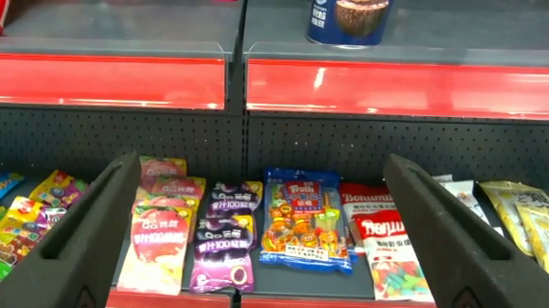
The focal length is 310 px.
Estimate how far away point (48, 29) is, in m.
0.304
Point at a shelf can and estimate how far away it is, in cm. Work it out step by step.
Pixel: (347, 23)
Edges: (309, 23), (386, 23)
Apparent span = 386 - 309 = 77 px
Actual span ~ 6.1 cm
Depth = focal length * actual span / apparent span = 310 * 6.1 / 77 = 24.6 cm
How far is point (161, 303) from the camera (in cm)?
54.5
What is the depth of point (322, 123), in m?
0.636
